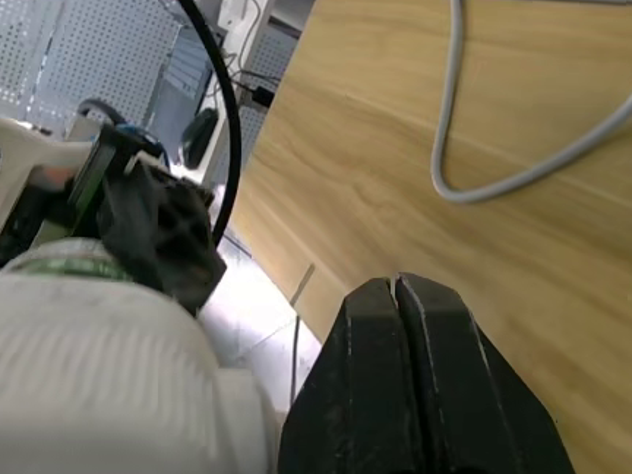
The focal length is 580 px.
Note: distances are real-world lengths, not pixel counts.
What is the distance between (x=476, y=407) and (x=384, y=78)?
1.515 ft

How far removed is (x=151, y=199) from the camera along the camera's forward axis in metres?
0.158

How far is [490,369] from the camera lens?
68 millimetres

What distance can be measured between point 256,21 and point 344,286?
0.574 meters

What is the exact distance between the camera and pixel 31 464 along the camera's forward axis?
73mm

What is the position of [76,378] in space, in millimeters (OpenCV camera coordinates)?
(-33, 20, 81)

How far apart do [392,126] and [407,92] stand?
0.096ft

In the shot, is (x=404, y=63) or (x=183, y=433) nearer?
(x=183, y=433)

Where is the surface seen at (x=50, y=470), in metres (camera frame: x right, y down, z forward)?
(-0.033, 0.030, 0.074)

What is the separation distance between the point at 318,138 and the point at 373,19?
12.5cm

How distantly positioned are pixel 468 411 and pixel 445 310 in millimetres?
17

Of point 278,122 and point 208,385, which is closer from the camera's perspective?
point 208,385

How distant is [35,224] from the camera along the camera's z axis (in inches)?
6.76

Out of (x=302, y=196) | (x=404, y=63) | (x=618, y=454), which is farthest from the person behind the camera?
(x=302, y=196)

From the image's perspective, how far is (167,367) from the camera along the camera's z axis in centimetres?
8.8

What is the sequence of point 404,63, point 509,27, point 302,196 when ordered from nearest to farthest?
1. point 509,27
2. point 404,63
3. point 302,196

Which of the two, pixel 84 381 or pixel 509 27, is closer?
pixel 84 381

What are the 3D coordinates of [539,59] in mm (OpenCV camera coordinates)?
(139, -110, 347)

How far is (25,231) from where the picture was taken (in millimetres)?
172

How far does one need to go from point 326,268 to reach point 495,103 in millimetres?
206

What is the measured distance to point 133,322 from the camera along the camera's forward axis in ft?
0.304

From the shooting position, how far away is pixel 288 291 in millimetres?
552

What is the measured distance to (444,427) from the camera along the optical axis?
6.0 centimetres
